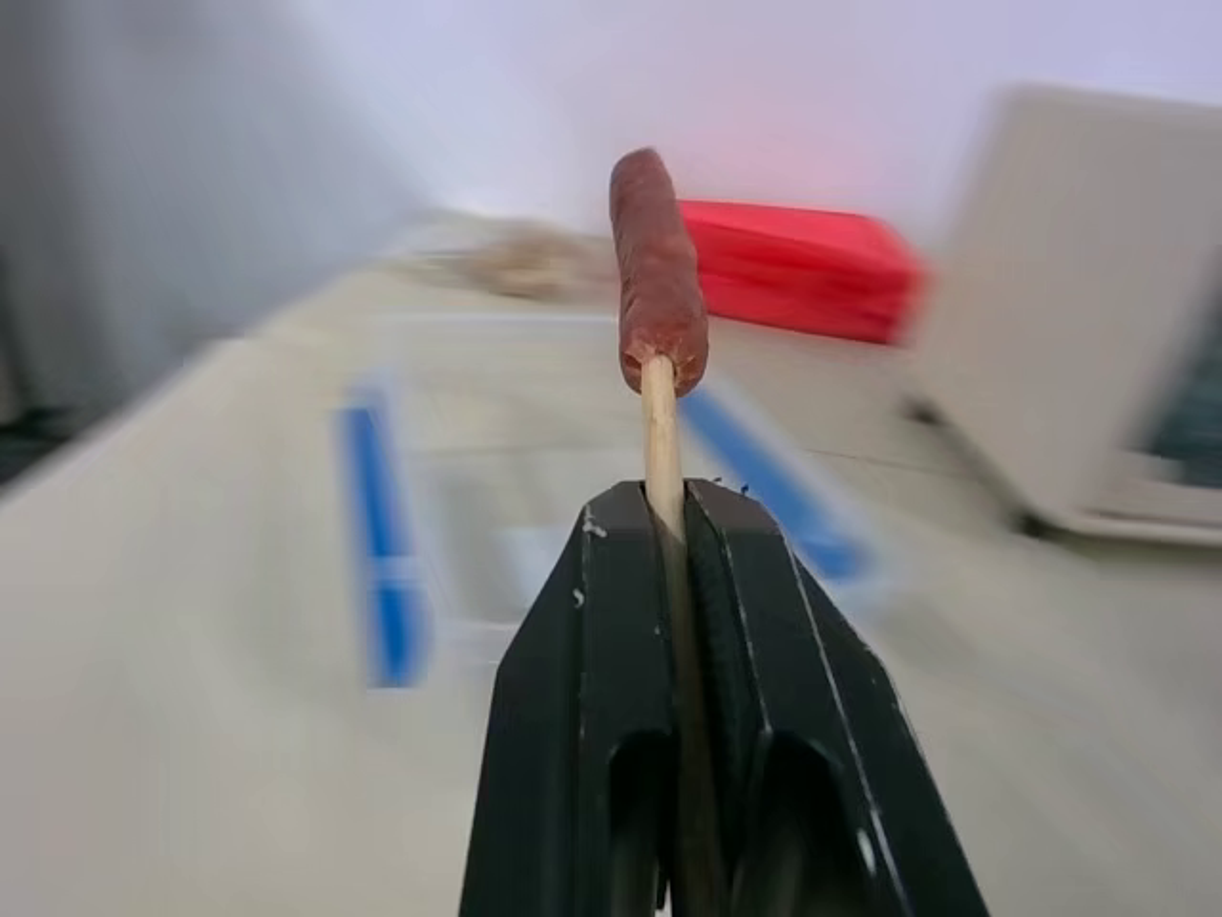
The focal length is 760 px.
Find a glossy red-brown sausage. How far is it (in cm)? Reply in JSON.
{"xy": [663, 319], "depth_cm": 11.9}
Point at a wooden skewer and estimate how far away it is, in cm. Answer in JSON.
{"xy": [701, 877], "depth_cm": 6.5}
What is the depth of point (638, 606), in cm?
6.6
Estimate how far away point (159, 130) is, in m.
0.81
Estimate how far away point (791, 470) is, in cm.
28.4
